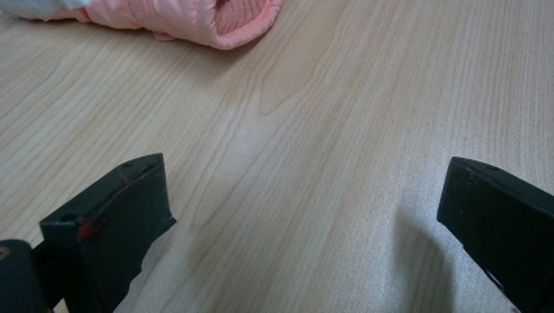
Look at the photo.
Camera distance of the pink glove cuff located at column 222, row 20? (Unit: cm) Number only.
13.9

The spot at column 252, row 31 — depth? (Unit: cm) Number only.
15.0

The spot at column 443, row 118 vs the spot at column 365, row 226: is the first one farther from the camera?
Yes.

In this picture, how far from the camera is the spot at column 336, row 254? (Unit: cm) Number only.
9.8

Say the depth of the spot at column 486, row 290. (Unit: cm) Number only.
8.9

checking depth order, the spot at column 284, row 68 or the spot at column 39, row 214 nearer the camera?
spot at column 39, row 214

